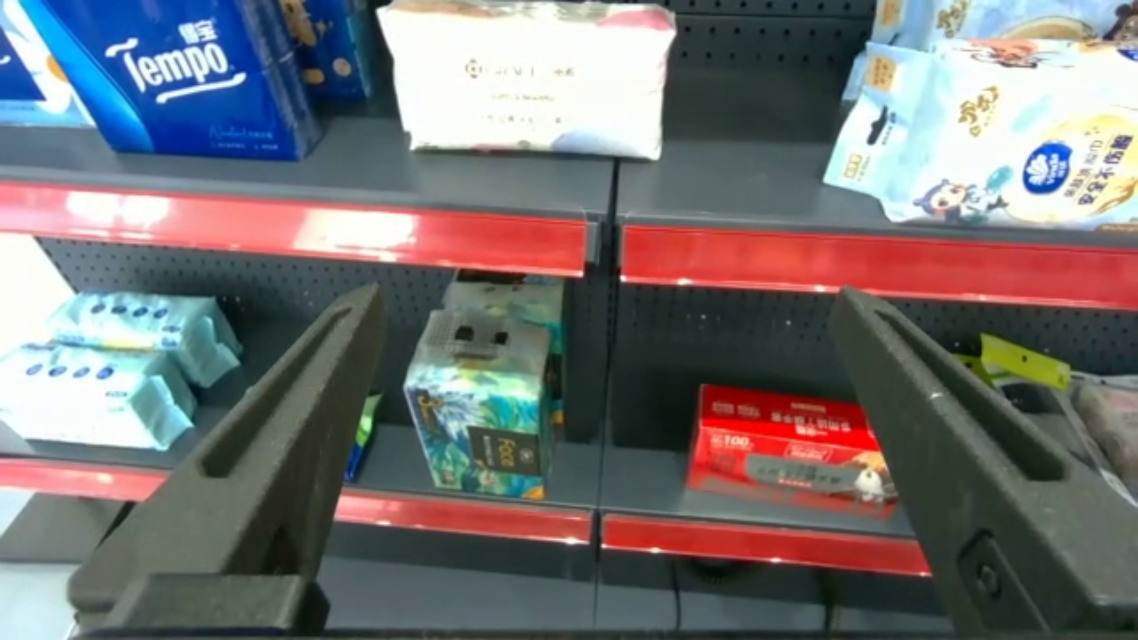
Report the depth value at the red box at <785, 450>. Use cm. about 62.9 cm
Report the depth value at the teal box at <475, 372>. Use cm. about 57.1 cm
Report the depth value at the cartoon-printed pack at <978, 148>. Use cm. about 35.9 cm
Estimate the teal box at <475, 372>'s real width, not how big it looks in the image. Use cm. about 13.8 cm
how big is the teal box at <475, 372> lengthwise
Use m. about 0.203 m
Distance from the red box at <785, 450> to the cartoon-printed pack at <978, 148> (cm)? about 36.2 cm
